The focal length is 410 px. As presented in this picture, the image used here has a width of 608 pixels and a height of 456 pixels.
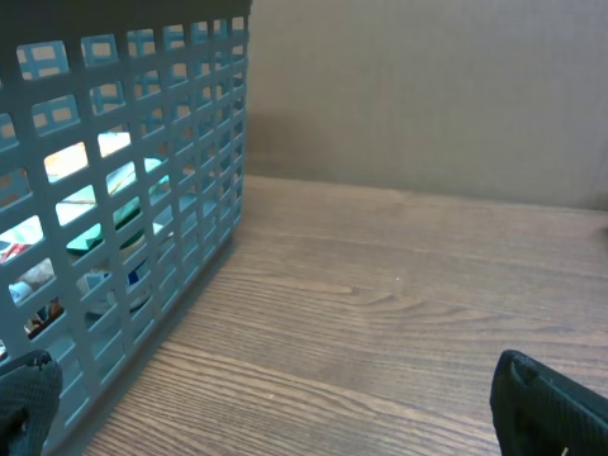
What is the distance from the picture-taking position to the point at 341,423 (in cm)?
29.3

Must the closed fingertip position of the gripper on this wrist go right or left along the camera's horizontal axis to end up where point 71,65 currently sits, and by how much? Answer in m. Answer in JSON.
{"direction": "left", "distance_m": 0.100}

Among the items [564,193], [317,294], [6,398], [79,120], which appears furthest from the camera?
[564,193]

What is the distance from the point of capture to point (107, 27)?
0.200m

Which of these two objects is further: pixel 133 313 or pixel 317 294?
pixel 317 294

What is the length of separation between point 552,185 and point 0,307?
25.35 inches

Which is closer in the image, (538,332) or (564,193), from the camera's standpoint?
(538,332)

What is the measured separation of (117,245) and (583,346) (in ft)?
1.244

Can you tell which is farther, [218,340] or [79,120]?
[218,340]

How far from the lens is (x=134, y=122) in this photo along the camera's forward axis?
243mm

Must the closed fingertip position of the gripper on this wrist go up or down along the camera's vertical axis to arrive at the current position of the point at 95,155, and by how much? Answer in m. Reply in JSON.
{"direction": "up", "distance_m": 0.074}

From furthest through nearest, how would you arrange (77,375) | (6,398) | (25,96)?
(77,375) > (25,96) > (6,398)

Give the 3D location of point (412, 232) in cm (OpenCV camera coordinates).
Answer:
(13.6, 0.6, 53.5)

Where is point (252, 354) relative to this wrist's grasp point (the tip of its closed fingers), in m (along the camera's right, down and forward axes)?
(-0.035, 0.074, 0.256)

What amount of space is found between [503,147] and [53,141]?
56.9 centimetres

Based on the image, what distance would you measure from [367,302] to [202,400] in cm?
18.5

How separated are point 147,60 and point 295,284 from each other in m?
0.268

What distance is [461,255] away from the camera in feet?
1.605

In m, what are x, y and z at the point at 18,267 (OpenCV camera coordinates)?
(-0.133, 0.019, 0.179)

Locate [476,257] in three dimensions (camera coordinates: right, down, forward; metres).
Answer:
(0.195, 0.034, 0.484)

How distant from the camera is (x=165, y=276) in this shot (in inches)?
12.61

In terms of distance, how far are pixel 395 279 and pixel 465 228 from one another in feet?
0.514

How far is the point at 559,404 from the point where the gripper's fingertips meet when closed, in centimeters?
5.7

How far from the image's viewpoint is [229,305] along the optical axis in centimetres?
40.5

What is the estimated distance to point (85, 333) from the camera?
23.5cm

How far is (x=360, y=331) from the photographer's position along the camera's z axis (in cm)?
37.6

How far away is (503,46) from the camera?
535mm
